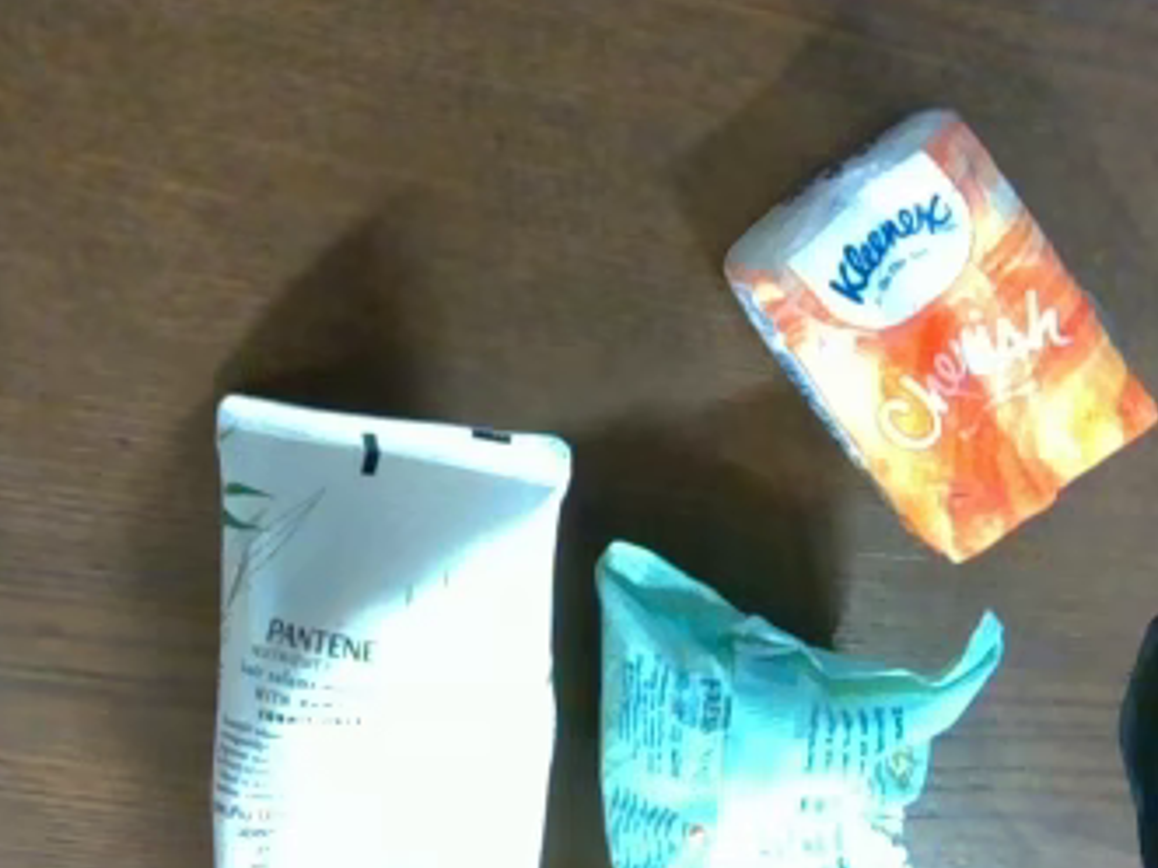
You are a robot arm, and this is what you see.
What horizontal direction, left or right, takes the tube at 390,516 to the pale green pouch at 767,736 in this picture?
=> Right
For a robot that picked up the orange-red pack at 918,306, which way would it carry it to reach the tube at 390,516, left or right in the frame?
=> Left
Vertical direction only, in the image: which way is the tube at 390,516 from the orange-red pack at 918,306, up or down?
=> Down
Is the orange-red pack at 918,306 too wide to fit between gripper fingers opened all the way to 10cm? Reply YES or NO.
=> NO
From the pale green pouch at 767,736, is the tube at 390,516 down or up in the frame?
=> Up
